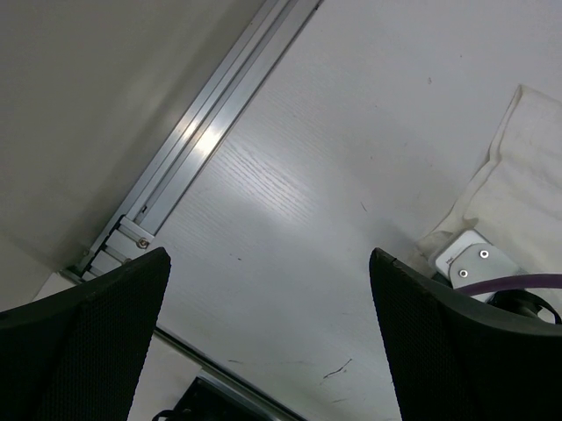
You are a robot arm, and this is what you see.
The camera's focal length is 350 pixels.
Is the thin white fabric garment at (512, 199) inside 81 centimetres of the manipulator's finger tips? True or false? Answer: True.
